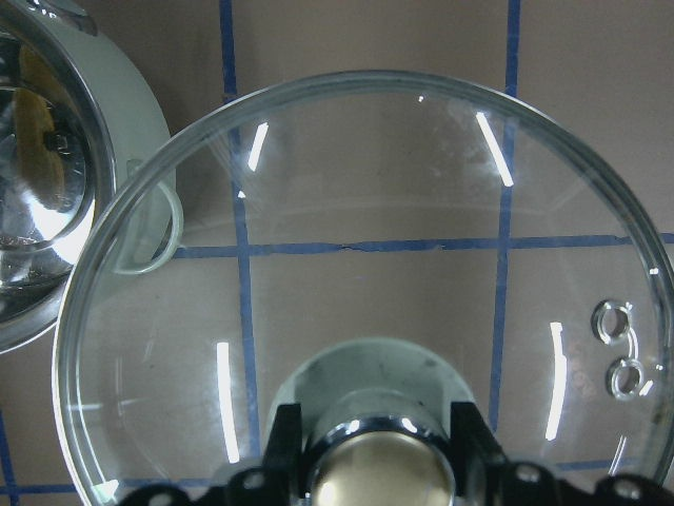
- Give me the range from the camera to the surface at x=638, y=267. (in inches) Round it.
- 7 in
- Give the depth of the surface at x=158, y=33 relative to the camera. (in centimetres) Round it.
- 39 cm
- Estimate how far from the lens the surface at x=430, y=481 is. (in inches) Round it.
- 5 in
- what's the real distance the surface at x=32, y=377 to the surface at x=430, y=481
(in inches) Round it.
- 18 in
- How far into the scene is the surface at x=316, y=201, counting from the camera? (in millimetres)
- 424 mm
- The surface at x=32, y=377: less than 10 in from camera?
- no
